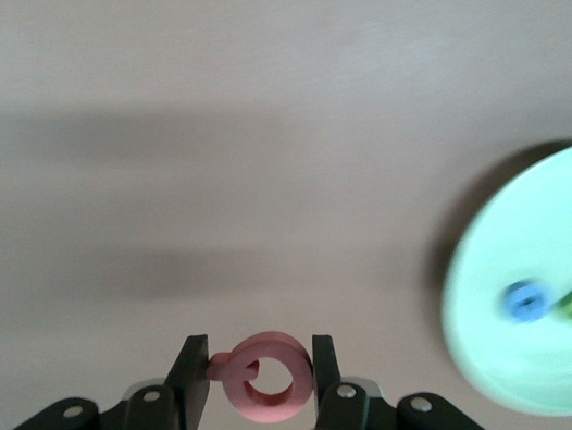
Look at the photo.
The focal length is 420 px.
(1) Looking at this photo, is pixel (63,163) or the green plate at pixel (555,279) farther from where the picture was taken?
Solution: green plate at pixel (555,279)
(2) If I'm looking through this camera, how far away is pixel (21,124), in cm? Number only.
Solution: 24.9
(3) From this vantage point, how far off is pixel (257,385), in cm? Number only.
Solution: 30.9
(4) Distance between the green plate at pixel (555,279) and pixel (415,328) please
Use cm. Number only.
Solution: 10.4
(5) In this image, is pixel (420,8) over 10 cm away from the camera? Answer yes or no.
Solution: Yes.
